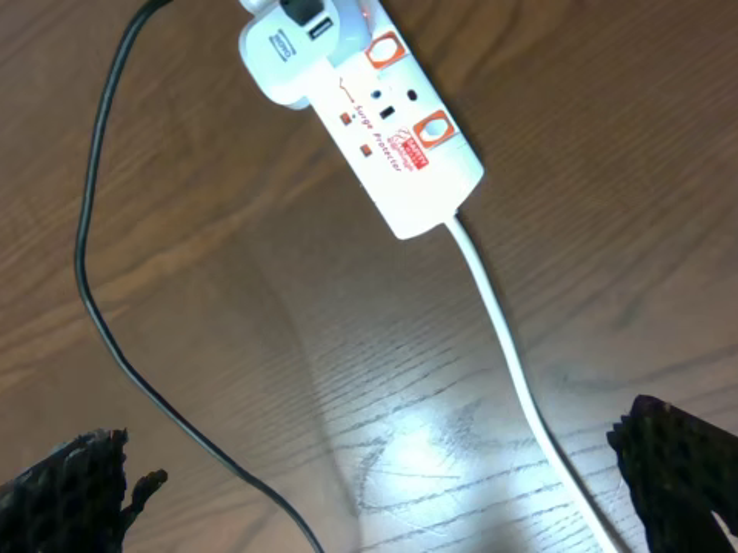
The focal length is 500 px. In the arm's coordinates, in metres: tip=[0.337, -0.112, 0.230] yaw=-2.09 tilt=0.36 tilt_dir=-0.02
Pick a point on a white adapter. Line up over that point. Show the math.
White adapter: pixel (329, 60)
Where the gripper would land: (419, 285)
Gap right in the image ≈ -0.046 m
Gap up in the image ≈ 0.128 m
Image right, in the arm's axes = (cos(yaw), sin(yaw)) = (cos(-2.09), sin(-2.09)) = (-0.496, -0.868)
Image up, in the arm's axes = (-sin(yaw), cos(yaw)) = (0.868, -0.496)
Move = gap right × image right + gap up × image up = -0.046 × (-0.496, -0.868) + 0.128 × (0.868, -0.496) = (0.134, -0.024) m
Target = tip + move = (0.337, -0.112) + (0.134, -0.024) = (0.471, -0.136) m
Distance to move = √(0.134² + (-0.024)²) = 0.136 m
Lined up before moving (within 0.02 m)? 0.136 ≥ 0.02, so no
